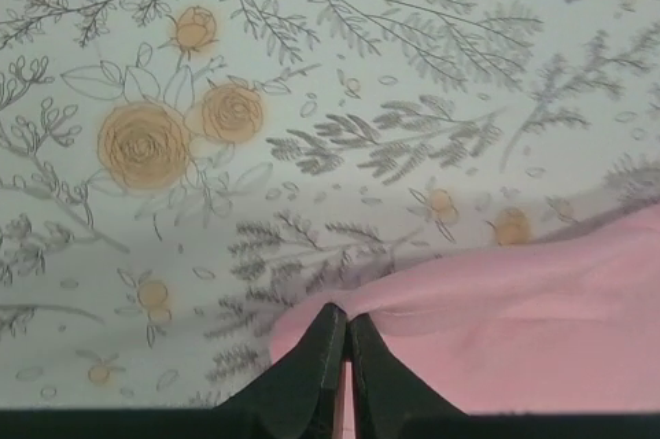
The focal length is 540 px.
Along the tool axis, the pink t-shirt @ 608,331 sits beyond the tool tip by 7 centimetres.
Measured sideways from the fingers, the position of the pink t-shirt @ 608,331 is 14 centimetres right.
